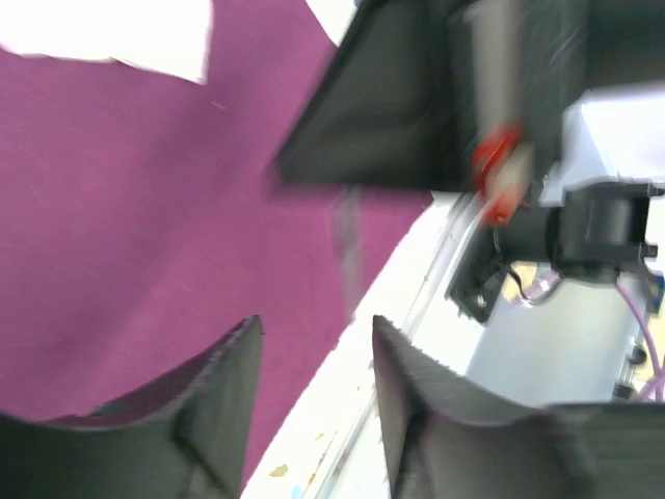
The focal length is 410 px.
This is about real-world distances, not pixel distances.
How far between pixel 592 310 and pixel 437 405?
0.689m

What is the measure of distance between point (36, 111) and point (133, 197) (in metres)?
0.058

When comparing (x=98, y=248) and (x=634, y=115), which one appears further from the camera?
(x=634, y=115)

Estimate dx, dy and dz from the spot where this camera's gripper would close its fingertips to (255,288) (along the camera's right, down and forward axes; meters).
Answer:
(-0.049, 0.000, 0.127)

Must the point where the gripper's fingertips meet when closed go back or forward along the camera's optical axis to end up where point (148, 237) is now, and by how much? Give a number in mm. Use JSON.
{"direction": "forward", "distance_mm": 84}

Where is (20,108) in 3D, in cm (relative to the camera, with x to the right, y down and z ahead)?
(-15.4, -7.0, 19.3)

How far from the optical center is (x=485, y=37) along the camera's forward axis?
0.094m

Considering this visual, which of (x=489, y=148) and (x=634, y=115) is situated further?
(x=634, y=115)

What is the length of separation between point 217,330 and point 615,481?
0.253m

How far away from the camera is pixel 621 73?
10.0cm

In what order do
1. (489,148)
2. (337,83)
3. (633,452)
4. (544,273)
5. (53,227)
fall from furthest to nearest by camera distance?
(544,273) → (53,227) → (337,83) → (489,148) → (633,452)

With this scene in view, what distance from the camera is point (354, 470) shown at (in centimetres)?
34.3

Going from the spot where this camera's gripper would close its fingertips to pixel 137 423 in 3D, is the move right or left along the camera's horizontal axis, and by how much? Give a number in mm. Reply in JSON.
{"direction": "left", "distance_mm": 21}

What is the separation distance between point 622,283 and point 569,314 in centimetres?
21.3

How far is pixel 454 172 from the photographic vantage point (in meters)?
0.121

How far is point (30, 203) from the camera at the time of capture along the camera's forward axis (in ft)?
0.649

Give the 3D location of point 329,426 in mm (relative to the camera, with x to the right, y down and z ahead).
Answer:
(-8, 140, 324)

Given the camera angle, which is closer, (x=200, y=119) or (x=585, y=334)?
(x=200, y=119)

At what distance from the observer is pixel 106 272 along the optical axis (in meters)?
0.220

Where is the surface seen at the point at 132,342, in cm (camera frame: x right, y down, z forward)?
(-11.8, 5.1, 22.9)

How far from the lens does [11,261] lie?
19.5 cm

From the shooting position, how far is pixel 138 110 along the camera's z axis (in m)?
0.225

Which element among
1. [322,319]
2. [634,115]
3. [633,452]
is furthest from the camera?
[634,115]

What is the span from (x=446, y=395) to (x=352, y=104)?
9.7 centimetres

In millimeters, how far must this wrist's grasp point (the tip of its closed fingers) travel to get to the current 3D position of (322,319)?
165

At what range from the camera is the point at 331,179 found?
0.143 m

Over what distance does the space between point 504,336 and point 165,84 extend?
43.0 cm
